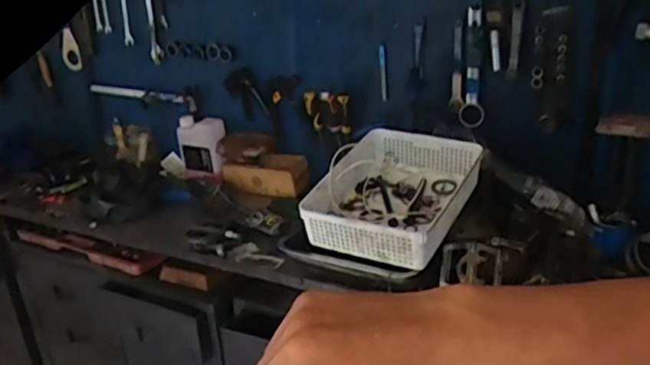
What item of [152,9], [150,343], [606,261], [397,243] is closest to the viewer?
[397,243]

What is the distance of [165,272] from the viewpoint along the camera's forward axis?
4.668 feet

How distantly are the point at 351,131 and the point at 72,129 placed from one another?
40.23 inches

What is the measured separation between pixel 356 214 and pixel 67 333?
3.335 ft

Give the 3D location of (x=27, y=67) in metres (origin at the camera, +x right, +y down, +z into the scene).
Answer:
(-0.941, -0.362, 1.908)

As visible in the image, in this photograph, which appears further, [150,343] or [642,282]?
[150,343]

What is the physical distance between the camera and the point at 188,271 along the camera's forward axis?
4.559ft

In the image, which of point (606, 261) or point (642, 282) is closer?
point (642, 282)

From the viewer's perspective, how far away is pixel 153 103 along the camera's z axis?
1.685 m

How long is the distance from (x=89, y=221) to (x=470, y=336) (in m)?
1.355

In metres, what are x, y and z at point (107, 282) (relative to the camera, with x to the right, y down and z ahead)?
(-0.522, 0.240, 1.451)

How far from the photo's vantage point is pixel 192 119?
5.392 feet

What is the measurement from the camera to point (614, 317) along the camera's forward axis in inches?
13.13

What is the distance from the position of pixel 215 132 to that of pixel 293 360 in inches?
54.98

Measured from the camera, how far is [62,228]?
1.540m

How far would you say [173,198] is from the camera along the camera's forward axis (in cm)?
157.8

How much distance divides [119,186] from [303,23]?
64.1 cm

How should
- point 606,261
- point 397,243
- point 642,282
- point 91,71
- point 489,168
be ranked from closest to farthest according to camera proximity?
point 642,282 → point 397,243 → point 606,261 → point 489,168 → point 91,71

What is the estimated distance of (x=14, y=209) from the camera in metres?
1.591

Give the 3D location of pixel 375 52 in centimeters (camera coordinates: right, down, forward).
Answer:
(12.0, -30.7, 142.6)

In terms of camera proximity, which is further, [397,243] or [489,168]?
[489,168]

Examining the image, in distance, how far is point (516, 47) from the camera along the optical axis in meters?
1.254

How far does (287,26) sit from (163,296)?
0.709 m
